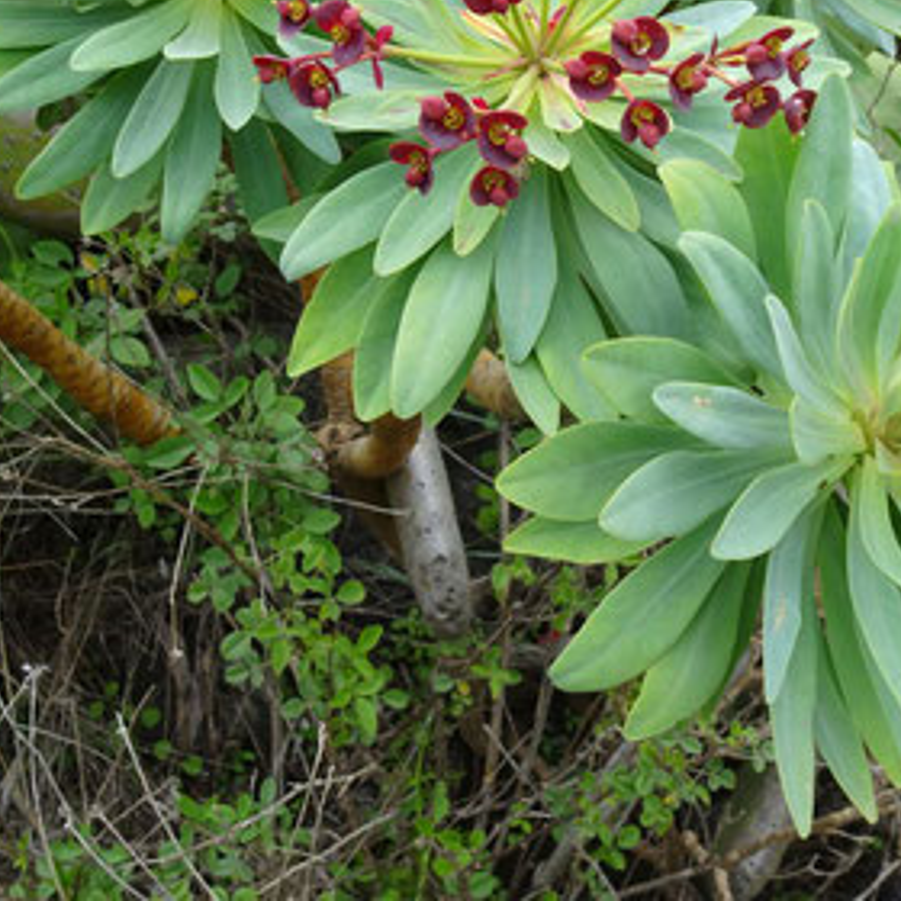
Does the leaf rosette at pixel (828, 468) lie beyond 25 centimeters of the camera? yes
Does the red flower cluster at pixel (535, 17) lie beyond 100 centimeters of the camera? no
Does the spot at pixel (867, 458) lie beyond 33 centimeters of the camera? yes
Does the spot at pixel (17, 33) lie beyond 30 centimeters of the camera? yes
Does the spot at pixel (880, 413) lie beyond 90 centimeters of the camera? no
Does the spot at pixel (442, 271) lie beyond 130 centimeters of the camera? no
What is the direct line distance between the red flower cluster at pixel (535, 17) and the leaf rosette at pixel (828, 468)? roughly 13.3 centimeters
